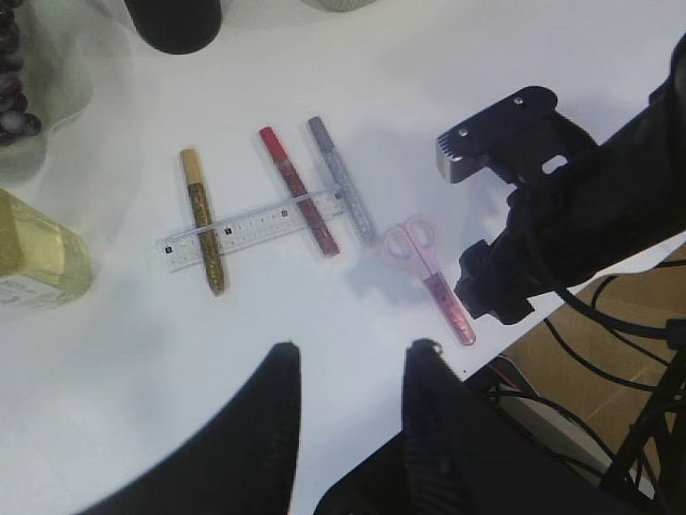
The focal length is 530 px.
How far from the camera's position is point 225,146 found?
0.473 meters

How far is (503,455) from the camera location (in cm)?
7.5

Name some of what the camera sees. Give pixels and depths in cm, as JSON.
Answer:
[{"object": "ruler", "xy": [251, 224], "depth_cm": 45.7}]

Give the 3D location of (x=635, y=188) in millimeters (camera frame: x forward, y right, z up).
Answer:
(215, 117, 21)

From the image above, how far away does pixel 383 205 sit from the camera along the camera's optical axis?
1.575 feet

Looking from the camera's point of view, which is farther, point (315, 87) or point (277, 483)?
point (315, 87)

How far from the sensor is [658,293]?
1244mm

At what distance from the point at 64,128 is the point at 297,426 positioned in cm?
44.0

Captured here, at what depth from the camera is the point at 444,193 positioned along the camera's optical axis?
0.490 meters

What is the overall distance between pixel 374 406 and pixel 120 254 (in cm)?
24.7

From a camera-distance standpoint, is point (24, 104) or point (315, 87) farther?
point (315, 87)

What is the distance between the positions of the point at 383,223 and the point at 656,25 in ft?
1.216

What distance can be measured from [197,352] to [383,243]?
0.183m

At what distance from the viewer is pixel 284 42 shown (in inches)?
19.75

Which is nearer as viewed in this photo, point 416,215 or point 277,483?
point 277,483

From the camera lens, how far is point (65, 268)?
38.1 cm

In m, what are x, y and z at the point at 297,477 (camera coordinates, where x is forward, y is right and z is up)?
(0.426, -0.037, -0.191)

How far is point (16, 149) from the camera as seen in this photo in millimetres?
444
